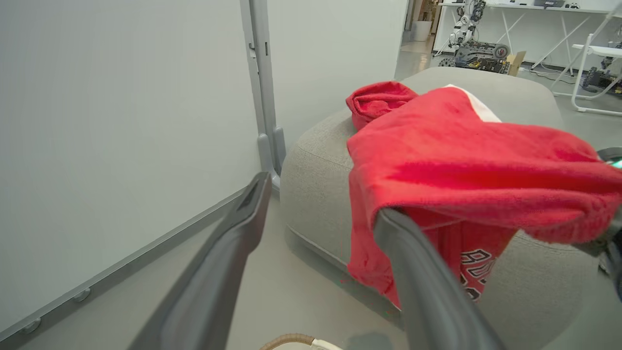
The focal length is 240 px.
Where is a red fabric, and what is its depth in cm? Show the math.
Location: (379, 97)
Endpoints: (352, 113), (402, 84)
Apparent span = √((402 − 352)² + (113 − 84)²) = 58 px
True span ≈ 11.1 cm
Distance = focal length × true span ÷ apparent span = 240 × 11.1 ÷ 58 = 45.9 cm
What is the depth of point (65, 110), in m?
0.363
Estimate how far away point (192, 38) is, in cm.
48.1
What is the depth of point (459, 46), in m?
2.085
